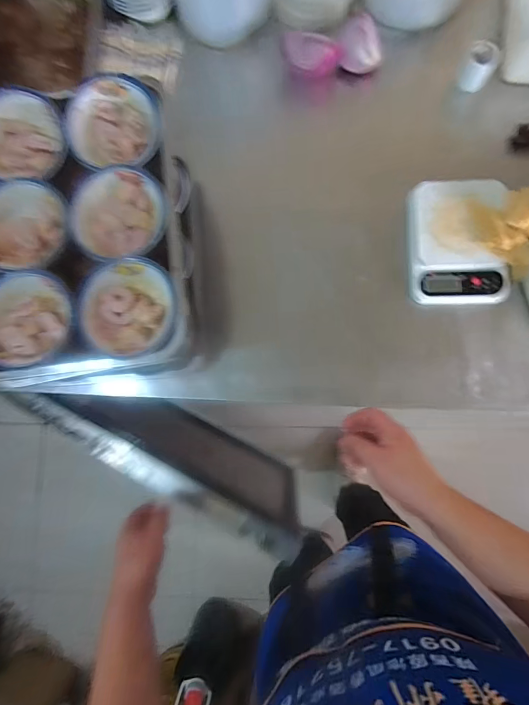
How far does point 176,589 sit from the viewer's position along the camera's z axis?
47.83 inches

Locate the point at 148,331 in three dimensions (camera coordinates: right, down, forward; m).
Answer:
(-0.146, -0.027, 0.454)

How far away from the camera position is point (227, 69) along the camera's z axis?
76.8cm

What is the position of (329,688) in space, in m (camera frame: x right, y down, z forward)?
(0.054, 0.281, 0.302)

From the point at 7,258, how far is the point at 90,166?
0.166 meters

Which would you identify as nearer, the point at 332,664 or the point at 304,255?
the point at 332,664

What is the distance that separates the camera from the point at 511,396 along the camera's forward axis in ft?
1.917

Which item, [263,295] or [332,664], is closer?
[332,664]

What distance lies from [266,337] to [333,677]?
44.3 cm

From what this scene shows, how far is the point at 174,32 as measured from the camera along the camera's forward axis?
672 mm

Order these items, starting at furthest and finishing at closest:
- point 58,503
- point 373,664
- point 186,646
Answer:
point 58,503, point 186,646, point 373,664

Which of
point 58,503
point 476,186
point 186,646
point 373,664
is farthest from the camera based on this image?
point 58,503

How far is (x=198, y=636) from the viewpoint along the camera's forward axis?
41.92 inches

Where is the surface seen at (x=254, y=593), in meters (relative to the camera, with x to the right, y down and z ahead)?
(-0.036, 0.848, 1.267)

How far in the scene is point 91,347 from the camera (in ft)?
1.440

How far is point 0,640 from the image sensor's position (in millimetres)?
1153

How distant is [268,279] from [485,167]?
0.402m

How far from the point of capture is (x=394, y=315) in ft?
1.972

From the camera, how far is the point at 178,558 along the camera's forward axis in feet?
4.076

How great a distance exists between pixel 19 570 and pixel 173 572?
0.566 m

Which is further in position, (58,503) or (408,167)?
(58,503)

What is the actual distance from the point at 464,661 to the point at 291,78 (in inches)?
33.46

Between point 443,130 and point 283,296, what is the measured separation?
16.12 inches
